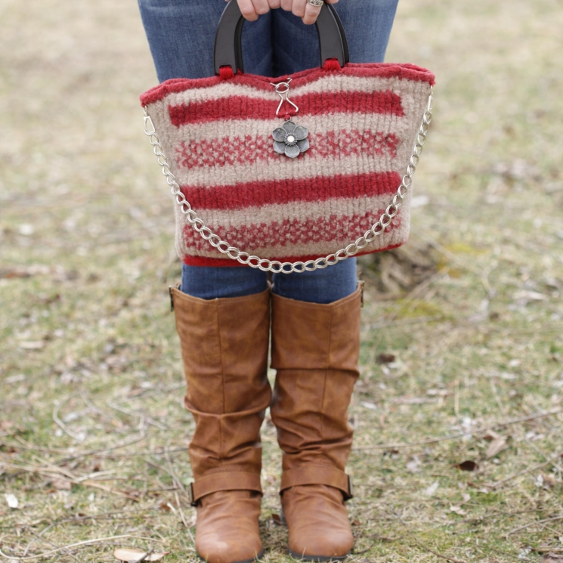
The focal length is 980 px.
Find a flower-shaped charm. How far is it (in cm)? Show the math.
Location: (290, 139)
Endpoints: (272, 136), (308, 141)
Apparent span = sqrt((308 - 272)^2 + (141 - 136)^2) = 36 px
Physical span: about 4.8 cm
Depth = focal length * physical span / apparent span = 980 * 4.8 / 36 = 130.7 cm
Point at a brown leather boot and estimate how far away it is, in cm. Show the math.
Location: (316, 420)
Endpoints: (313, 304), (316, 558)
Apparent span = sqrt((316 - 313)^2 + (558 - 304)^2) = 254 px
Physical span: about 39.0 cm
Depth = focal length * physical span / apparent span = 980 * 39.0 / 254 = 150.5 cm
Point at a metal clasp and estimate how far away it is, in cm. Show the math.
Location: (283, 93)
Endpoints: (281, 82), (295, 112)
Apparent span = sqrt((295 - 281)^2 + (112 - 82)^2) = 33 px
Physical span: about 4.5 cm
Depth = focal length * physical span / apparent span = 980 * 4.5 / 33 = 133.6 cm
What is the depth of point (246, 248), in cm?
132.7
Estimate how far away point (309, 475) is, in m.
1.501
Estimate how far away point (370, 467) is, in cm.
170.8
